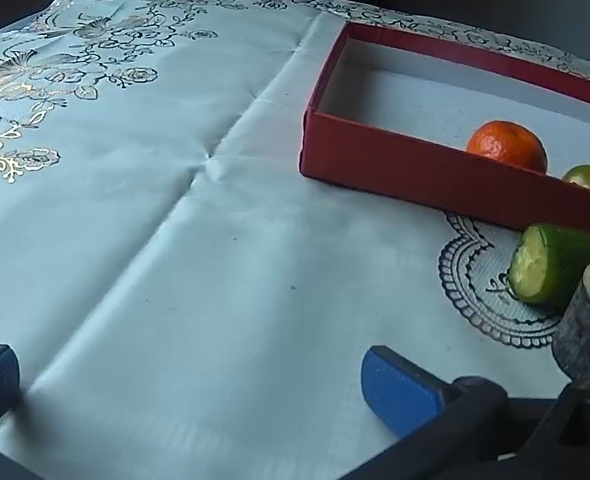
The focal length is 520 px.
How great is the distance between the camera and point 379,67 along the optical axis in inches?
15.13

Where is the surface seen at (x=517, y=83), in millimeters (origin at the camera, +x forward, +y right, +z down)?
(370, 179, -118)

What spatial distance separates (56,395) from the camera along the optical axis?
14.1cm

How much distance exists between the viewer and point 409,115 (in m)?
0.325

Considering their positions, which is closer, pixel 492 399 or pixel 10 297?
pixel 492 399

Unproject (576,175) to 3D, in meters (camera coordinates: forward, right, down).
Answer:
(0.238, 0.146, -0.031)

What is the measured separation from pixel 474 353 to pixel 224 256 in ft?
0.337

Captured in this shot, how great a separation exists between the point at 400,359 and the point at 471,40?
48.6 centimetres

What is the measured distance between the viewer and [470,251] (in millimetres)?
227

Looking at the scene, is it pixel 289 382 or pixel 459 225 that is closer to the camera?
pixel 289 382

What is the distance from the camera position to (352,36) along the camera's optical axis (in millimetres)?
378

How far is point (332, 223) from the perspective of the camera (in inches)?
8.99

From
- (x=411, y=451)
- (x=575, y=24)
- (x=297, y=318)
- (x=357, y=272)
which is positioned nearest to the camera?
(x=411, y=451)

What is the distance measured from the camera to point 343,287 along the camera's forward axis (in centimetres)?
19.8

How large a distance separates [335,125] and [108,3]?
0.383m

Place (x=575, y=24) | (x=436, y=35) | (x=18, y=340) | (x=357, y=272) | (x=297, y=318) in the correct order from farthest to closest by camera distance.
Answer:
(x=575, y=24)
(x=436, y=35)
(x=357, y=272)
(x=297, y=318)
(x=18, y=340)

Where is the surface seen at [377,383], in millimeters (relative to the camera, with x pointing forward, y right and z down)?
(139, 24, 39)

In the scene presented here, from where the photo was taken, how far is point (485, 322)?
19.3cm

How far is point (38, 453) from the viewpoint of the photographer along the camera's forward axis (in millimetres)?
124

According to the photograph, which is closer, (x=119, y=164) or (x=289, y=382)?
(x=289, y=382)

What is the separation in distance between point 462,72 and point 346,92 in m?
0.107

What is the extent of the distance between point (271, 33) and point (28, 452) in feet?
1.306

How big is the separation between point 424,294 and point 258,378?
0.078 meters
